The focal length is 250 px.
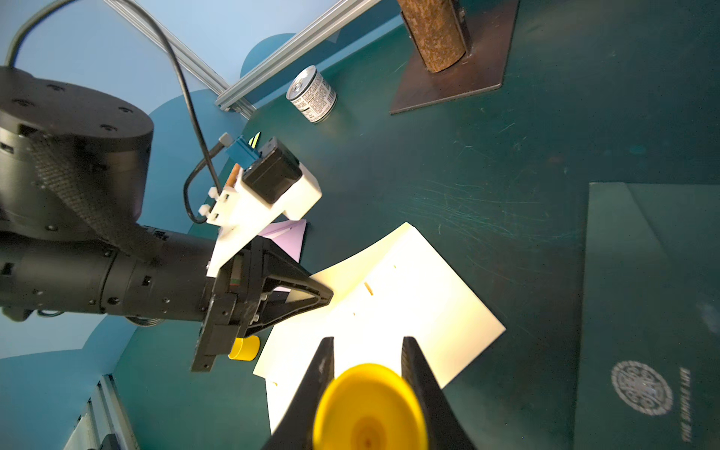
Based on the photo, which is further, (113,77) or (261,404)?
(113,77)

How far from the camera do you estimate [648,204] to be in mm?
158

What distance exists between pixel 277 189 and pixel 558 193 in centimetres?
20.9

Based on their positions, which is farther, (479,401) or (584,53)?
(584,53)

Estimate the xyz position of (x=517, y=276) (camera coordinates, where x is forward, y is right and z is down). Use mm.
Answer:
(182, 114, 45)

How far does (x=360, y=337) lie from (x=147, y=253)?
0.575 feet

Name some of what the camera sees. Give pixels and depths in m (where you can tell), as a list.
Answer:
- dark green booklet [642, 312]: 0.140 m
- loose yellow cap [244, 348]: 0.296 m
- yellow glue stick [368, 408]

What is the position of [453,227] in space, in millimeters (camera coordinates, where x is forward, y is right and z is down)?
(228, 85, 14)

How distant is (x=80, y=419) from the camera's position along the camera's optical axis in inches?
19.47

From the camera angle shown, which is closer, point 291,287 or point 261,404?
point 291,287

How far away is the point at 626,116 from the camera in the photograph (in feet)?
0.617

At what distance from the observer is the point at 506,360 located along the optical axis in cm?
16.4

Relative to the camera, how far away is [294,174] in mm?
173

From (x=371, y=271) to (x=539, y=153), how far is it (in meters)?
0.180

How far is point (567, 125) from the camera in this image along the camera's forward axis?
210mm

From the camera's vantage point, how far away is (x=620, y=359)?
5.38 inches

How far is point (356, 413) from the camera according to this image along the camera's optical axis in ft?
0.234

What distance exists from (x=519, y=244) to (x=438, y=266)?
2.50 inches
